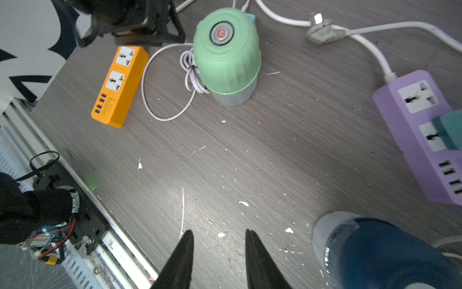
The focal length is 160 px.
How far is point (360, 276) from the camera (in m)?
0.136
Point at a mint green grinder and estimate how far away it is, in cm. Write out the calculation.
Pixel: (227, 48)
Endpoints: (195, 61), (260, 52)
Span in pixels = √((260 − 195)² + (61 − 52)²) = 66 px
Real span ≈ 7.7 cm
Depth = focal length × real span ÷ span in pixels = 160 × 7.7 ÷ 66 = 18.7 cm
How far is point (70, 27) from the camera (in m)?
0.408
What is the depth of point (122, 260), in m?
0.291
